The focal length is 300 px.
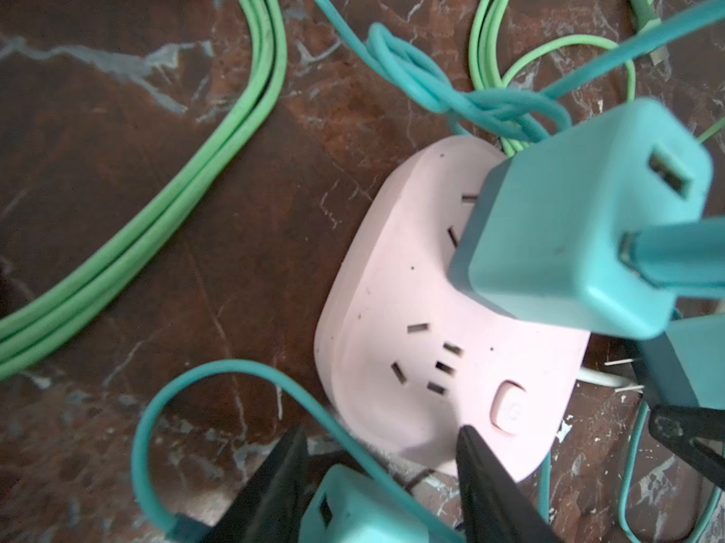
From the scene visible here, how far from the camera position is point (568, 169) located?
0.201 feet

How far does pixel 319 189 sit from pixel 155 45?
6.0 centimetres

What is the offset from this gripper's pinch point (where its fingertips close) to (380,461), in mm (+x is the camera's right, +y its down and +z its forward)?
(2, 20, 27)

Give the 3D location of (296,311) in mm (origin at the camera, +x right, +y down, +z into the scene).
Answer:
(-23, 13, 109)

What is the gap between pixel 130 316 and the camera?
0.094m

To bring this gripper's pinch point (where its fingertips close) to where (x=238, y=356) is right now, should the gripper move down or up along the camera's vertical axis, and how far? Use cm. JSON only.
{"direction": "up", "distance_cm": 2.4}

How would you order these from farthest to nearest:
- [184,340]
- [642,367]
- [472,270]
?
[642,367], [184,340], [472,270]

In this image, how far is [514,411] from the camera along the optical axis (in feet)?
0.338

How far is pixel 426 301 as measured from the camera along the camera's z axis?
0.091 meters

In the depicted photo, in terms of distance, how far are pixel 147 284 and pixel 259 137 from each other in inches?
2.16

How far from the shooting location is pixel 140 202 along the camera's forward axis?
0.308ft

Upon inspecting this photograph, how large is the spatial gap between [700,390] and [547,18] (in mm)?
183

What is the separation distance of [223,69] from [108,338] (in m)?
0.084

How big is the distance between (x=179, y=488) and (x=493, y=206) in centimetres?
12.4

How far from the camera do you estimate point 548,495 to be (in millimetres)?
150

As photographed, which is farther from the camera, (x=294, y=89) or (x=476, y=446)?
(x=294, y=89)

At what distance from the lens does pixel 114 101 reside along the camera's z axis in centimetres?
9.1

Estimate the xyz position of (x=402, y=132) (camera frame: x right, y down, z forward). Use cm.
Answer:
(1.6, -5.2, 12.0)

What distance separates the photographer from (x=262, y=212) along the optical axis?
0.105m

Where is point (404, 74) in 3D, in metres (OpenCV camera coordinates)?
(0.011, -0.047, 0.077)

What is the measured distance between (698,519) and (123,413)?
13.96 inches

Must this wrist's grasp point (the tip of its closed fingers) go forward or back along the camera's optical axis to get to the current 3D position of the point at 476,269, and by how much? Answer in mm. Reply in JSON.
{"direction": "back", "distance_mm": 18}

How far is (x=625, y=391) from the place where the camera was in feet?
0.564

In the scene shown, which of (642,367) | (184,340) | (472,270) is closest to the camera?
(472,270)

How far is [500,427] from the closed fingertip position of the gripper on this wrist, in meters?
0.042

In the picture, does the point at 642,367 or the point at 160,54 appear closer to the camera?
the point at 160,54
